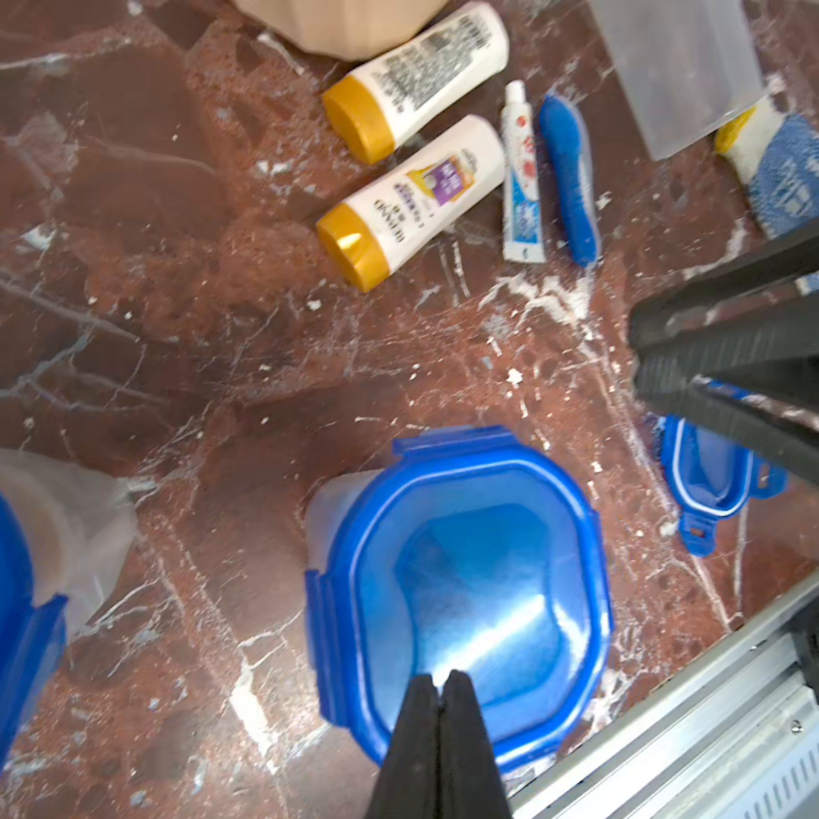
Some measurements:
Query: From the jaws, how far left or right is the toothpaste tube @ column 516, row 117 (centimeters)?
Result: right 5.0 centimeters
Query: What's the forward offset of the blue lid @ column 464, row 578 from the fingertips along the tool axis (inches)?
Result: 1.3 inches
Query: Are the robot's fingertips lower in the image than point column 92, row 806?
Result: no
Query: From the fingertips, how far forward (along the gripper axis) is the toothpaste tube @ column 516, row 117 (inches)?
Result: 11.4 inches
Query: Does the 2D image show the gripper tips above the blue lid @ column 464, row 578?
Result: no
